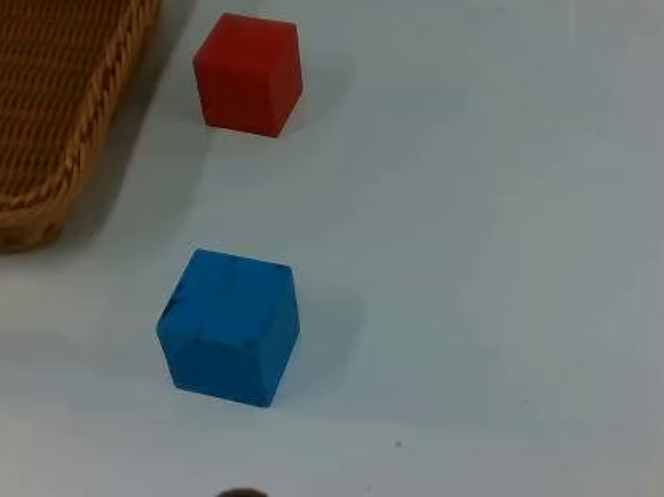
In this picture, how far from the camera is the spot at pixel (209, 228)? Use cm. About 53.9 cm
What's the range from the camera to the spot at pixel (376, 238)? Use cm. About 52.6 cm
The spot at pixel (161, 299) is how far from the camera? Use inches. About 19.9 in
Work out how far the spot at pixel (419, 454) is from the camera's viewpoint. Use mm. About 434 mm
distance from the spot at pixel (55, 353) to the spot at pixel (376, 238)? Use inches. About 7.0 in
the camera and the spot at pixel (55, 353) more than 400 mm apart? Yes
